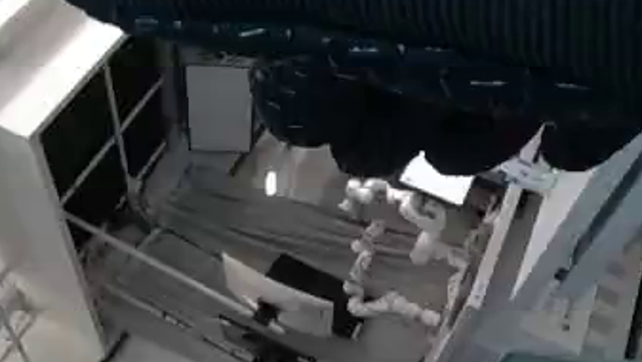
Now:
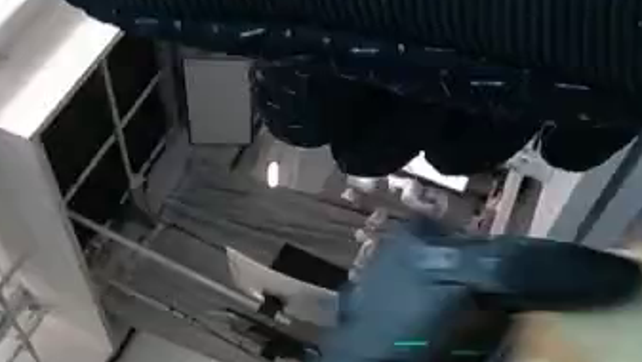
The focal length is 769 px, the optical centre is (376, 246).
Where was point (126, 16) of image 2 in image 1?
on the gripper
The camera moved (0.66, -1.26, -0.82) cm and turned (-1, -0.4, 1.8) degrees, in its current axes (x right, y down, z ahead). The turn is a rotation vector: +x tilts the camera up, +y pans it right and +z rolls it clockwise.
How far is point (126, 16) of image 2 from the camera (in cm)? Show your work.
In image 1: it moves with the camera, so can't triangulate
Estimated depth: about 11.6 cm
